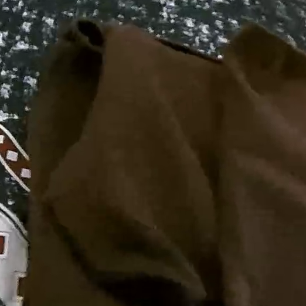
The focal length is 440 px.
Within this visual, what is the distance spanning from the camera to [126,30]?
194mm

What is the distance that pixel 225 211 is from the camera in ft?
0.522

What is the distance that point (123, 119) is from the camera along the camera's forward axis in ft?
0.536

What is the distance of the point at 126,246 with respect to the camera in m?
0.141

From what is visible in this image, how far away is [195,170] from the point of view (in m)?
0.165

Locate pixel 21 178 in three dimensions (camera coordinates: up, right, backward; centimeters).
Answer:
(-0.9, -5.7, -18.4)

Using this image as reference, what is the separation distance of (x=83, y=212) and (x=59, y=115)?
0.061m

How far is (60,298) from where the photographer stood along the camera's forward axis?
13.9 cm

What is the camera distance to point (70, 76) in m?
0.197

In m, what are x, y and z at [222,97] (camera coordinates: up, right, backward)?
(0.024, 0.029, -0.187)

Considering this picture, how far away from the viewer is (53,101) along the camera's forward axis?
194 mm

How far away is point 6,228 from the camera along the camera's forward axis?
0.169 meters

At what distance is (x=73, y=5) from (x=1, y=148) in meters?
0.117

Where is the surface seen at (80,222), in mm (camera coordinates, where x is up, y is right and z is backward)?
(-23, -24, -144)

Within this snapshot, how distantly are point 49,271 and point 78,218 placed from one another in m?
0.021

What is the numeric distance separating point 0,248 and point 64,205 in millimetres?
41

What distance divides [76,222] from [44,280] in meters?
0.023

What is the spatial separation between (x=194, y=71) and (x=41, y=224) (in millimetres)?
92
